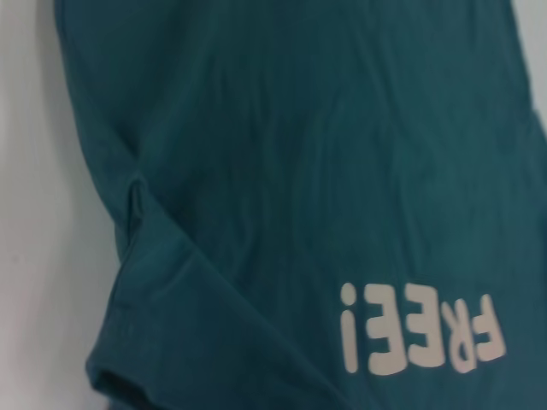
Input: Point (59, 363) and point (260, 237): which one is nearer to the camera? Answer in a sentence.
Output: Of point (59, 363) and point (260, 237), the one in front from the camera's view is point (59, 363).
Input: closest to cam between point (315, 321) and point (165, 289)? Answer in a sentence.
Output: Measured from the camera, the closer of point (315, 321) and point (165, 289) is point (165, 289).
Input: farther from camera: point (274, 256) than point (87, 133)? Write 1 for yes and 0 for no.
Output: 1
